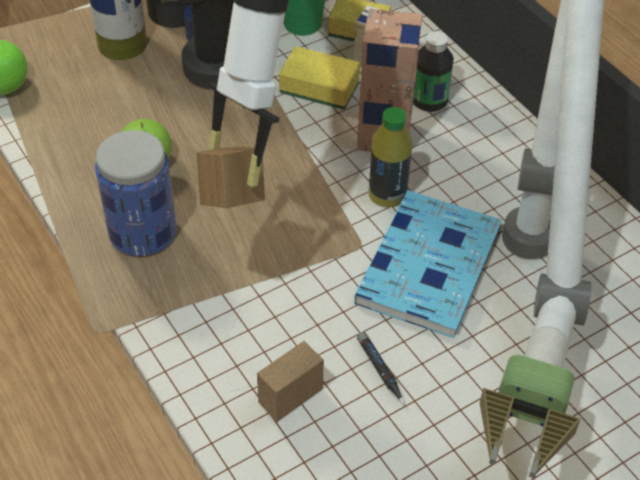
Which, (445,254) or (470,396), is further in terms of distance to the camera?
(445,254)

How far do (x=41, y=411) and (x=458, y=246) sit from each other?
1226mm

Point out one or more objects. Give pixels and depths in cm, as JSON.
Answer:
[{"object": "sponge", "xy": [319, 77], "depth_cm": 161.8}, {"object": "book", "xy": [428, 263], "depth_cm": 142.2}]

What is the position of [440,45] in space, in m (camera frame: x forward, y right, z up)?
(1.553, 0.167, 0.270)

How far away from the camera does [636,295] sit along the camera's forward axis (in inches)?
55.82

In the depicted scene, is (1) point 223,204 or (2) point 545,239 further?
(2) point 545,239

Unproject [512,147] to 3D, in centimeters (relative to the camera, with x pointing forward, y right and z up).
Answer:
(158.6, 27.3, 13.1)

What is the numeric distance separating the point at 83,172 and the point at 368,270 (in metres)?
0.428

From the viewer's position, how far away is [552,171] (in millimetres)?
1349

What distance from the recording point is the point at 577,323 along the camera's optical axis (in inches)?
50.52

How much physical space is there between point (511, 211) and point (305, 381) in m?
0.382

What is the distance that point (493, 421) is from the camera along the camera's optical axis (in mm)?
1143

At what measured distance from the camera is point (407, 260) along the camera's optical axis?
1.425 m

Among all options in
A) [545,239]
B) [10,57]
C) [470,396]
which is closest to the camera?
[470,396]

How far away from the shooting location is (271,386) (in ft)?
4.090

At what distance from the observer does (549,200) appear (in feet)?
4.555

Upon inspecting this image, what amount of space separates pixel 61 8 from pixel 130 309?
202.1cm

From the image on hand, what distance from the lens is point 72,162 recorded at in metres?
1.553
